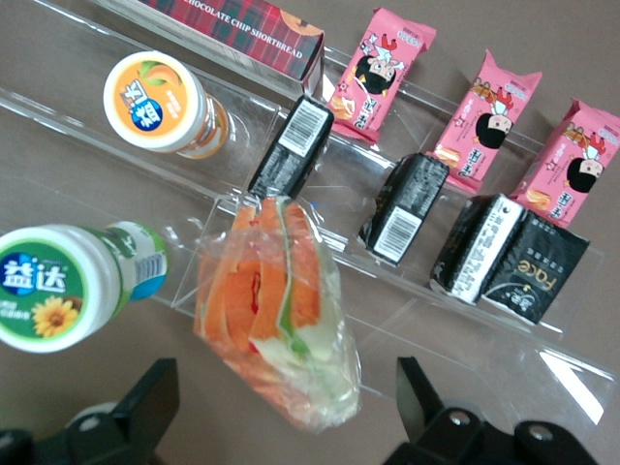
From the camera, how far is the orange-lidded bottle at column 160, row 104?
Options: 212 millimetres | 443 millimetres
212 millimetres

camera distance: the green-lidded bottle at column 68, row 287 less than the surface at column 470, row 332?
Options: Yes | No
Yes

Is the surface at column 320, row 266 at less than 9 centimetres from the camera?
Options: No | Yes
No

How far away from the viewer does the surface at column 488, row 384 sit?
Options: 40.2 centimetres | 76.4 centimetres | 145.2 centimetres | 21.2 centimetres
40.2 centimetres

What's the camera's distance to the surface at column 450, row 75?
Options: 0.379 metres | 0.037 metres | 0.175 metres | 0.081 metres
0.379 metres

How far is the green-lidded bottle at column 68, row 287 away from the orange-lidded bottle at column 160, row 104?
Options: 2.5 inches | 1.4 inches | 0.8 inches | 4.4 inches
4.4 inches

